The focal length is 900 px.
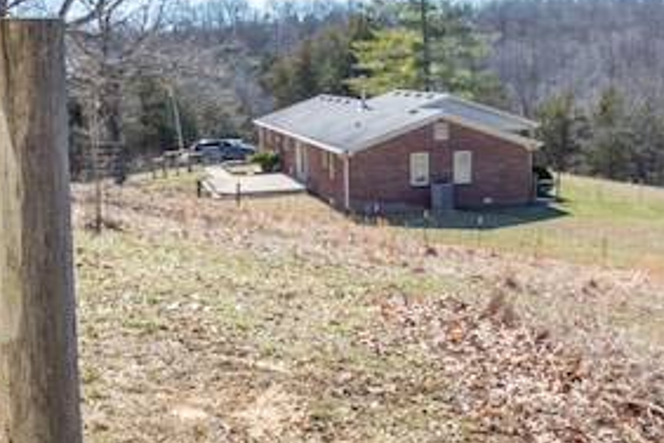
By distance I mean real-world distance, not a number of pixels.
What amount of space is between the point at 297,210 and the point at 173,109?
1632 centimetres

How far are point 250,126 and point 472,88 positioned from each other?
1271 centimetres

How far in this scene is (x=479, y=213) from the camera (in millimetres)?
25874

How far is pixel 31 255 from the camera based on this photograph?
2.51 m

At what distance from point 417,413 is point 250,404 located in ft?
3.01

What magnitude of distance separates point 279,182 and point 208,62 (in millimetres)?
9602

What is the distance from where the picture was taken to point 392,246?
13551mm

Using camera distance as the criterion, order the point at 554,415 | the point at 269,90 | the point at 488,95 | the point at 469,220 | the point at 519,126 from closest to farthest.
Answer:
1. the point at 554,415
2. the point at 469,220
3. the point at 519,126
4. the point at 488,95
5. the point at 269,90

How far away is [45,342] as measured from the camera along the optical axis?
2.56 metres

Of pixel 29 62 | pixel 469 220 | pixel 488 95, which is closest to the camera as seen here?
pixel 29 62

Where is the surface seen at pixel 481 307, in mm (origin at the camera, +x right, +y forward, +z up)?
(1285, 7803, -737)

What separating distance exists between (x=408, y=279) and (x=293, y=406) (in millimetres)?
4662

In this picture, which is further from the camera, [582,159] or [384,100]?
[582,159]

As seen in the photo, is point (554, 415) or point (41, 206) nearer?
point (41, 206)

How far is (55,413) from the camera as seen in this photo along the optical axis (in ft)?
8.47

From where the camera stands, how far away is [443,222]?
2366 centimetres

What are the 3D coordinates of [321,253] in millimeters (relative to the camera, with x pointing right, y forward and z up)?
(-133, 10947, -382)

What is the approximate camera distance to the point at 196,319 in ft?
21.4

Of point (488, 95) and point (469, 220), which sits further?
point (488, 95)

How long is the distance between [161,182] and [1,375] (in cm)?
2779

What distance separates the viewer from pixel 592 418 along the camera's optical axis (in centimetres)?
503

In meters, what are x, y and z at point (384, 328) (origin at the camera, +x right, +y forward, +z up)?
(0.40, 6.79, -0.80)

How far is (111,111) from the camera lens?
92.3 ft
